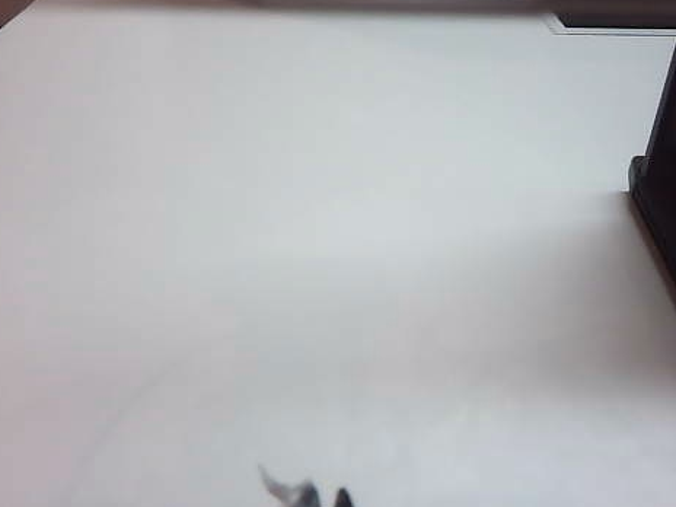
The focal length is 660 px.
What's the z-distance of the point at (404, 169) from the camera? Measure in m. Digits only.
0.416
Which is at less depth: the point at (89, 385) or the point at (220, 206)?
point at (89, 385)
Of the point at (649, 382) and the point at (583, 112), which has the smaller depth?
point at (649, 382)
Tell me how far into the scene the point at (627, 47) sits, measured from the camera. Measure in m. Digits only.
0.588
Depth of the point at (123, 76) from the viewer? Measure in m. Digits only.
0.537
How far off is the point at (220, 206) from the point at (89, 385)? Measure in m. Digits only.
0.137
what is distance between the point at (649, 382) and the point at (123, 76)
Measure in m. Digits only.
0.446
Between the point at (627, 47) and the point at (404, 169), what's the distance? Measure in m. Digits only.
0.312
